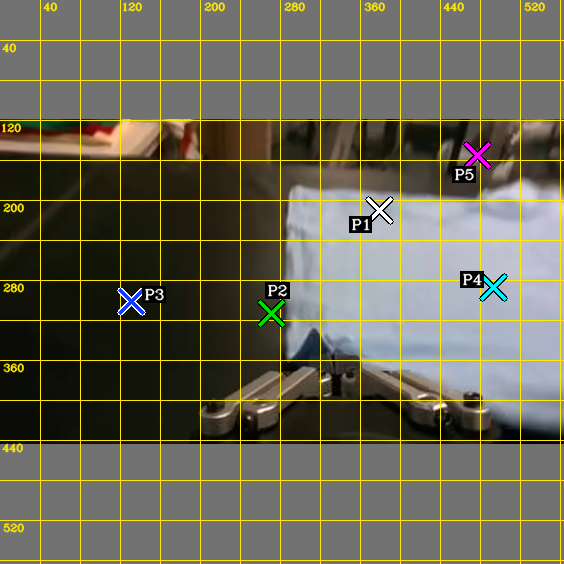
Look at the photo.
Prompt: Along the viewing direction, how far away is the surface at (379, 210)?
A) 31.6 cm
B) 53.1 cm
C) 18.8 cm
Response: B) 53.1 cm

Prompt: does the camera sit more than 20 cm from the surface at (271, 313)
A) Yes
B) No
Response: A) Yes

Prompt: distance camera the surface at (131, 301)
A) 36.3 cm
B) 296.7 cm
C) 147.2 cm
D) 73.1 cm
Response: A) 36.3 cm

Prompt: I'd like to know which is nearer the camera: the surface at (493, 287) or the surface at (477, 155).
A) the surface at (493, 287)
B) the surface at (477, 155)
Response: A) the surface at (493, 287)

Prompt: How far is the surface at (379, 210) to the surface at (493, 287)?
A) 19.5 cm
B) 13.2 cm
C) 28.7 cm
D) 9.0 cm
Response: A) 19.5 cm

